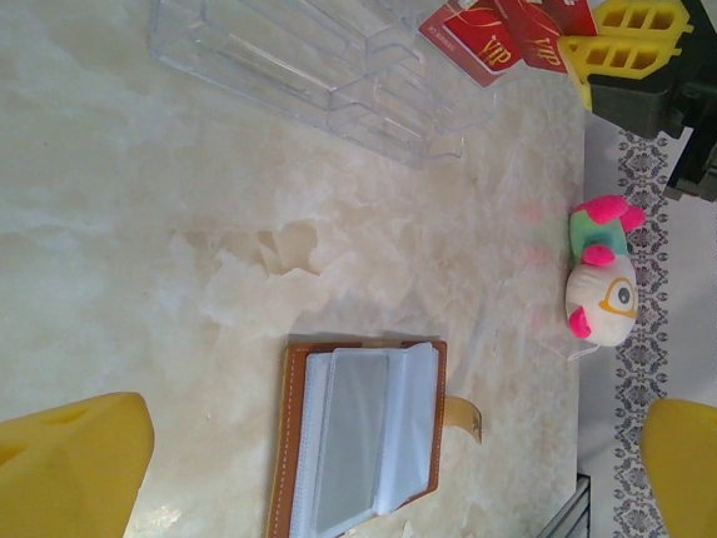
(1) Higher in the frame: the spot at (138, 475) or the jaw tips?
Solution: the jaw tips
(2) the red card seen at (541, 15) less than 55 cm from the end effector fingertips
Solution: yes
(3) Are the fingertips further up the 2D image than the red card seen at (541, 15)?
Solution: no
